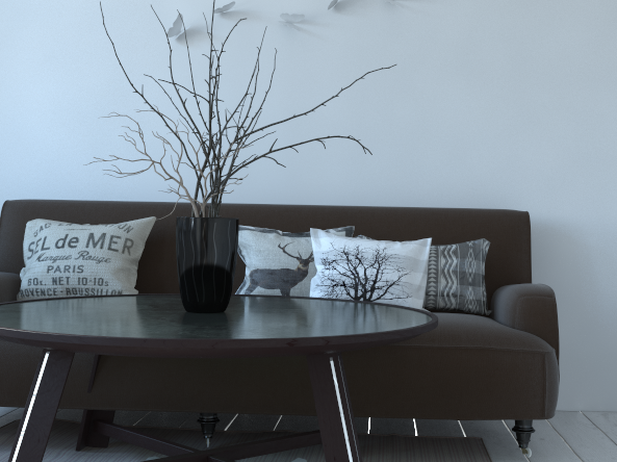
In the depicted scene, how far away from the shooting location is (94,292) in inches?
137

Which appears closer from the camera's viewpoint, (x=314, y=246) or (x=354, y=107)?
(x=314, y=246)

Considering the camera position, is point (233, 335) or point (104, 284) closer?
point (233, 335)

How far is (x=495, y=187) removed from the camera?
3868 mm

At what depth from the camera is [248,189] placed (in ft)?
13.0

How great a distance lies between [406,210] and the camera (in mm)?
3687

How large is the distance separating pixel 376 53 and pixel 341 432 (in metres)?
2.08

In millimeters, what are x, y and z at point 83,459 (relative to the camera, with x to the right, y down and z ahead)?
(-703, 715, 2962)

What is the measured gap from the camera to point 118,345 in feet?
6.63

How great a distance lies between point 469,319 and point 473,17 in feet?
4.77

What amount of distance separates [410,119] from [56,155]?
1530mm

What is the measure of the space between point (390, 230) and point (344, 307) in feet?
2.70

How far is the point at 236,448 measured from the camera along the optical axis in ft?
8.87

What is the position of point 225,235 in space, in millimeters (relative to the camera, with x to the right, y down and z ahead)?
(-233, 12, 2605)

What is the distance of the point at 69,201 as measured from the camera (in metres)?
3.81

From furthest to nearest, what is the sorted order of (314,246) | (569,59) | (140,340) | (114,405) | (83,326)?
(569,59) → (314,246) → (114,405) → (83,326) → (140,340)

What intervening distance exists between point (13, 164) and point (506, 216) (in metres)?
2.11

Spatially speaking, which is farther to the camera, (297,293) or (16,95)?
(16,95)

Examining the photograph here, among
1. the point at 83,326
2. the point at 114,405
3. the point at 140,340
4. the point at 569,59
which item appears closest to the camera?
the point at 140,340

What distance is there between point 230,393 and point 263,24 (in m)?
1.71

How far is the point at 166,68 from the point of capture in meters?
3.98

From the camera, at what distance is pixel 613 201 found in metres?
3.83

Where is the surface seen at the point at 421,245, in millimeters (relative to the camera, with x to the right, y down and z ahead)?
(421, 52, 3410)
